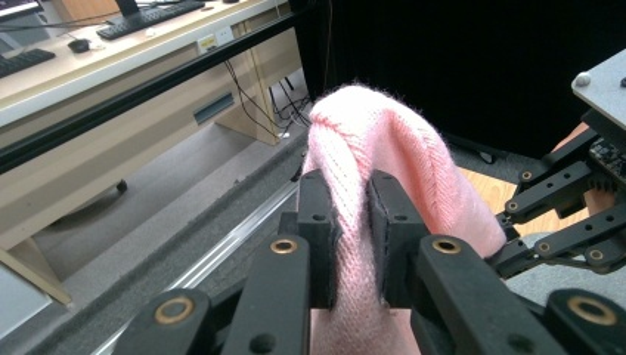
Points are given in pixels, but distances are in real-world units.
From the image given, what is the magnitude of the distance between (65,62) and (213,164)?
0.809 m

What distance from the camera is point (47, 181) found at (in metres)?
1.049

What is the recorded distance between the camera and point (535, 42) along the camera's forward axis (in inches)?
42.16

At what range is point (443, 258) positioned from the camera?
0.216 ft

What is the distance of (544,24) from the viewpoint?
3.370ft

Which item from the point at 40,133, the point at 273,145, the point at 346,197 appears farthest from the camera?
the point at 273,145

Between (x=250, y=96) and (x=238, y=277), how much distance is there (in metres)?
0.861

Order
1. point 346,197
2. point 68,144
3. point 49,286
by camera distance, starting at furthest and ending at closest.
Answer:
point 49,286, point 68,144, point 346,197

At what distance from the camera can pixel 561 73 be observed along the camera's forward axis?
3.526 ft

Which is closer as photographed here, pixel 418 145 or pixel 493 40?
pixel 418 145

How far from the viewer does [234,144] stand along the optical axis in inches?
73.24

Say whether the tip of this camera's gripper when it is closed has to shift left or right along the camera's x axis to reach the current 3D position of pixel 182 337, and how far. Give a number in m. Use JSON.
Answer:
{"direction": "left", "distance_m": 0.030}

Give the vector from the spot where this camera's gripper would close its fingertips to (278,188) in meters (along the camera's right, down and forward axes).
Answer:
(-0.178, 0.045, 1.418)

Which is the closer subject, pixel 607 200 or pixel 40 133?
pixel 607 200

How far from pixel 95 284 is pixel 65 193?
0.407 meters

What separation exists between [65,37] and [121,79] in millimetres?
466

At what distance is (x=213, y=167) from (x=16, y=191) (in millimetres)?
827

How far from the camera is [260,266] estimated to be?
64 millimetres

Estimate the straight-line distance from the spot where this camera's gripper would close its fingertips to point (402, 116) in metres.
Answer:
0.043

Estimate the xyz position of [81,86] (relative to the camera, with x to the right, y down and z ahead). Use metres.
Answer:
(-0.722, -0.283, 0.990)

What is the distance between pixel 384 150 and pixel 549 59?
1.280 metres

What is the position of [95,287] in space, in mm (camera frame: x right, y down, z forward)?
(-864, 435, 1256)

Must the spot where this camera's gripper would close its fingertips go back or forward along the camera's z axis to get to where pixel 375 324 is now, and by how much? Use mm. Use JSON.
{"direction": "back", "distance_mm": 24}

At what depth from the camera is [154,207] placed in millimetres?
1552

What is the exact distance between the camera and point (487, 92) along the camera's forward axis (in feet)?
4.172

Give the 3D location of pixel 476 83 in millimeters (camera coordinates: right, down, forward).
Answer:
(653, -377, 1281)

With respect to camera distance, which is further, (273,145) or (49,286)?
(273,145)
